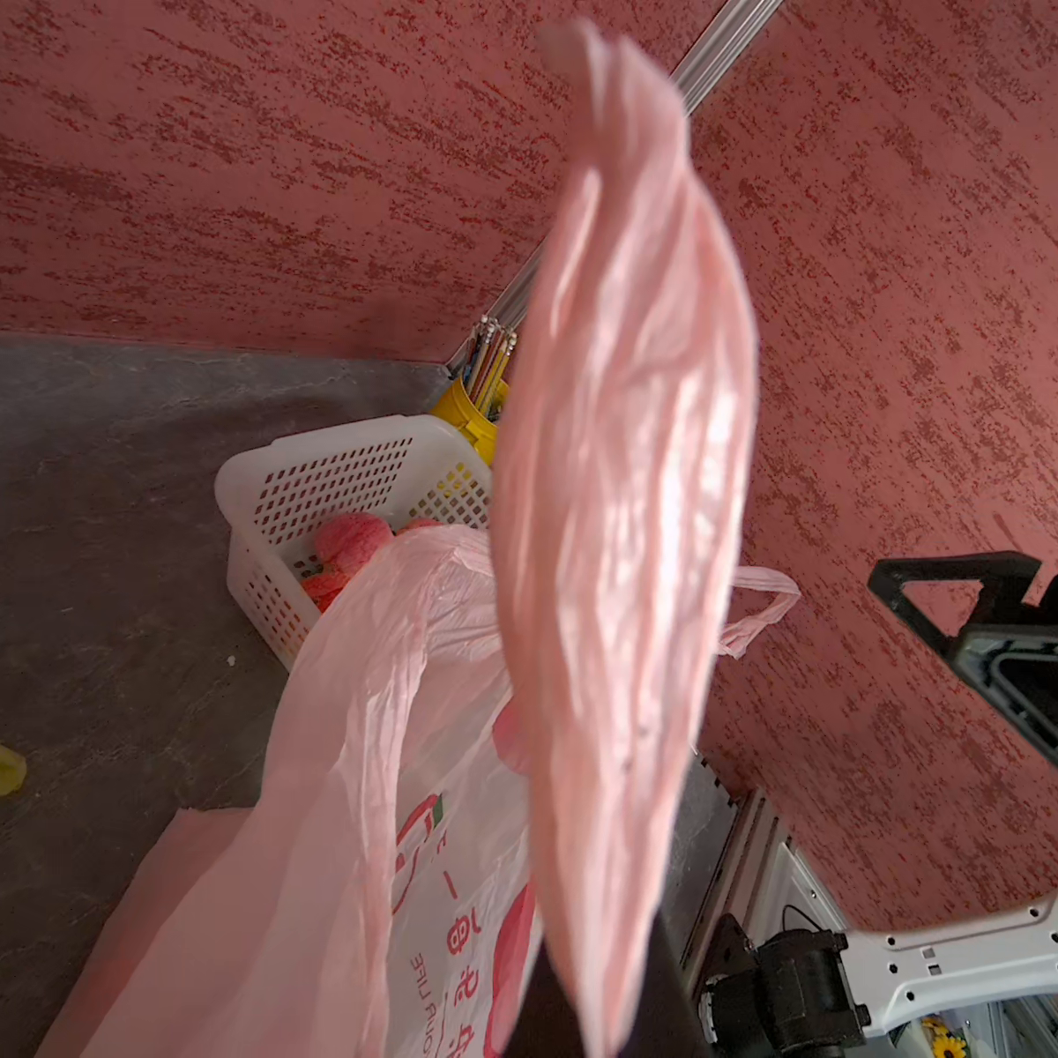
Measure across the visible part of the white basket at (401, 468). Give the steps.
True size ≈ 23.6 cm
Opposite edges: (228, 586), (449, 426)
Size in pixels = sqrt((449 - 228)^2 + (586 - 426)^2) = 273 px
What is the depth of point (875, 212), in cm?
66.8
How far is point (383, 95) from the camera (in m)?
0.49
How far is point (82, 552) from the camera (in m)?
0.40
